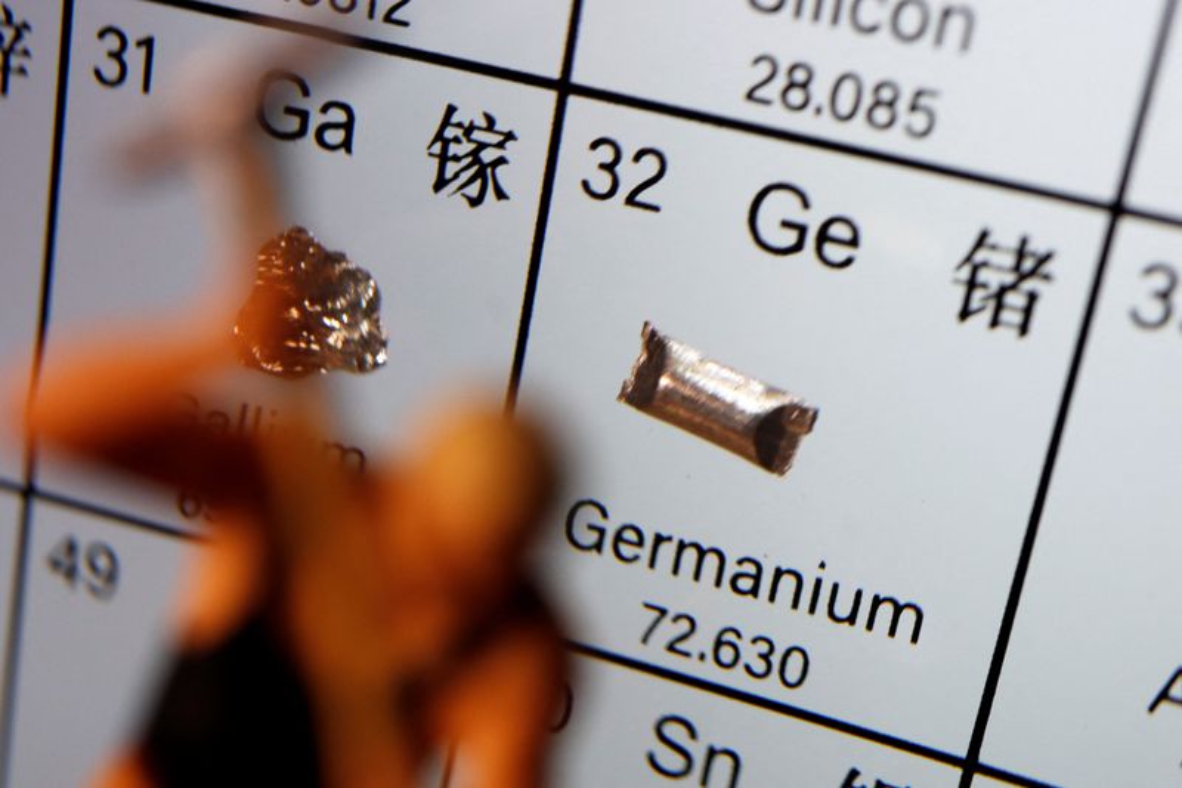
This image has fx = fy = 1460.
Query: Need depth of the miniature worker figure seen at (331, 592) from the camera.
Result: Around 29 mm.
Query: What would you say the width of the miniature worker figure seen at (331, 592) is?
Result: Around 12 mm.
